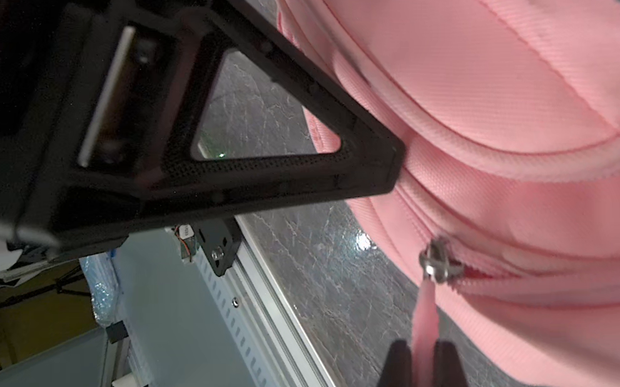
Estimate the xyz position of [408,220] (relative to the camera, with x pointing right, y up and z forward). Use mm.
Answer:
(31, -8, 130)

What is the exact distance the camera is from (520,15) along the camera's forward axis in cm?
7.9

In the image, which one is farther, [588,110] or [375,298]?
[375,298]

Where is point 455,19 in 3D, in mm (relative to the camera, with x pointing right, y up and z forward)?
(35, 39, 94)

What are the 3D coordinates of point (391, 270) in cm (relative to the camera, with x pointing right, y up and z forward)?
(5.6, -4.6, 28.0)

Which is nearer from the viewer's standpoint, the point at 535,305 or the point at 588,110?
the point at 588,110

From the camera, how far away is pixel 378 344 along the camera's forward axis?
1.026 ft

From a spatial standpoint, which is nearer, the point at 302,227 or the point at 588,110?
the point at 588,110

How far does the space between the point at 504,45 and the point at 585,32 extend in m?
0.020

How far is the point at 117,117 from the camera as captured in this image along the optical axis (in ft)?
0.343

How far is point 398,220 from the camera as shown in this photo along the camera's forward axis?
0.445ft

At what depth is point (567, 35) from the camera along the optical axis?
0.071 m

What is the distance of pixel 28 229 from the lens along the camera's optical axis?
0.100 m

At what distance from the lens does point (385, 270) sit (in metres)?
0.284

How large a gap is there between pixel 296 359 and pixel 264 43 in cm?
35.5

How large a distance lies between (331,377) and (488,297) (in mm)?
300

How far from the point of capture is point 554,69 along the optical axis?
2.99 inches

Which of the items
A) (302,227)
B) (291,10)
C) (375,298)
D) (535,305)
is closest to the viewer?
(535,305)

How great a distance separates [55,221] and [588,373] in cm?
11.6

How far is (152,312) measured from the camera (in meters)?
0.739

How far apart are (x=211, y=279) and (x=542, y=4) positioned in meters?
0.490

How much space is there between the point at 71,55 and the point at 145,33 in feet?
0.046

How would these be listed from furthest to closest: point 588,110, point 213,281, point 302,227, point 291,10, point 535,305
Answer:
1. point 213,281
2. point 302,227
3. point 291,10
4. point 535,305
5. point 588,110
